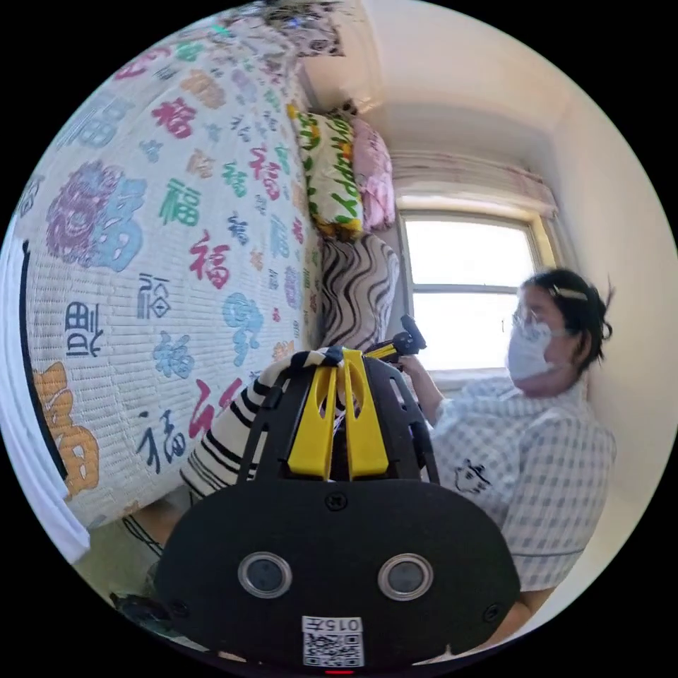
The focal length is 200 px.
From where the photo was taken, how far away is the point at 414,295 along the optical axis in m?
1.559

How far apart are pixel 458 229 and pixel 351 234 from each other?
118.1cm

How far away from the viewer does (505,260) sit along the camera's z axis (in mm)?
1419

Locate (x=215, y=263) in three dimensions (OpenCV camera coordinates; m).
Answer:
(-0.261, -0.171, 0.337)

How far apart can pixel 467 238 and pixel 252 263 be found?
6.261 ft

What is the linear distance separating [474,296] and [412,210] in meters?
0.969

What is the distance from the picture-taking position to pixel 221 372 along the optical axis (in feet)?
1.208

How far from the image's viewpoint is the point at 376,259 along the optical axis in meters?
0.985

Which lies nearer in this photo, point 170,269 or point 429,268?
point 170,269

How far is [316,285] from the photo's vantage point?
3.322ft

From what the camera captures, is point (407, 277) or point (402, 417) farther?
point (407, 277)

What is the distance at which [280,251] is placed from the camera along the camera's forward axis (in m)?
0.606

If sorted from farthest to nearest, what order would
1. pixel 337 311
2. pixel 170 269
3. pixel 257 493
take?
pixel 337 311 > pixel 170 269 > pixel 257 493

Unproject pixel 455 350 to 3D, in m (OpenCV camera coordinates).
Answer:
(0.961, 0.030, 1.531)

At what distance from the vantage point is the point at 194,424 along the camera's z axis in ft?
0.940

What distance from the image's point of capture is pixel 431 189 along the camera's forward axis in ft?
4.061

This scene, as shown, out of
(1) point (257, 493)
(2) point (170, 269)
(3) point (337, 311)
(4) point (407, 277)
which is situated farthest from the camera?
(4) point (407, 277)

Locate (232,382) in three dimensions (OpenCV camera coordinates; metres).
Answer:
(-0.243, 0.078, 0.395)

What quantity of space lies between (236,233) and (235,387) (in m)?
0.363

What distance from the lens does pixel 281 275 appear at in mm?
625

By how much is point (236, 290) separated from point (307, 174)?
0.883 meters

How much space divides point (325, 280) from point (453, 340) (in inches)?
46.10

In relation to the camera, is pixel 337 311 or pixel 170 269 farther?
pixel 337 311
